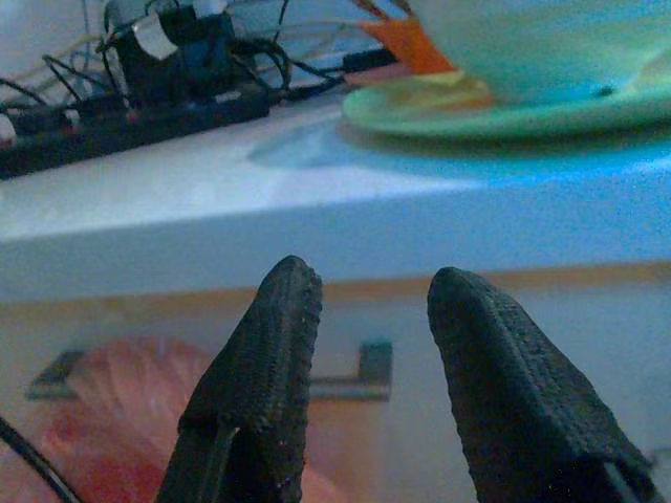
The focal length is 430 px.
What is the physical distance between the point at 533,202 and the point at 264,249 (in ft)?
0.316

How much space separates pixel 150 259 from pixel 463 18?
0.559ft

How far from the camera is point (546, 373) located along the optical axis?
6.3 centimetres

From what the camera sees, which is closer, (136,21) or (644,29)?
(644,29)

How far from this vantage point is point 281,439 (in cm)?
6.1

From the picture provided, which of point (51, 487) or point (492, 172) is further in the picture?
point (51, 487)

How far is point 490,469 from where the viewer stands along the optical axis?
0.068 m

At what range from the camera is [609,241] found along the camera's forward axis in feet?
0.458

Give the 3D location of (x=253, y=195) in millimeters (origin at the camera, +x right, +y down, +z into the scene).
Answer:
(-34, -23, 169)

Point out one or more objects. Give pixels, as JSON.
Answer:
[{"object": "plate", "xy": [493, 105]}, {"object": "black power strip", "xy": [137, 99]}]

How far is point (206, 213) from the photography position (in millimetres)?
162

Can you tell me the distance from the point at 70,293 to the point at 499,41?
225 millimetres

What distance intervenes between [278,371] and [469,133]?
121 millimetres

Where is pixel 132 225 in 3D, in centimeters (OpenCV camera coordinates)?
(-8.3, -1.1, 17.0)

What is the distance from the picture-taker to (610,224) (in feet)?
0.442

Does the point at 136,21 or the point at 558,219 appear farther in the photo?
the point at 136,21

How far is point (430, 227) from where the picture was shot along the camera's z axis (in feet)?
0.476

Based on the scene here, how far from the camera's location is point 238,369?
0.066 metres
